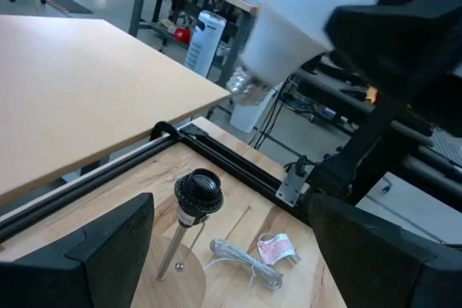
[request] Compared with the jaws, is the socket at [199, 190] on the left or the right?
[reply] Left, I think.
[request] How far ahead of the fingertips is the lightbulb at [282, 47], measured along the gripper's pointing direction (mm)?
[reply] Around 65 mm forward.
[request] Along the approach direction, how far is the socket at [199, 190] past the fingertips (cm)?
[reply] That'd be 15.2 cm.
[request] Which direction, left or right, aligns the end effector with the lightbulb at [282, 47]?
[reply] Right.
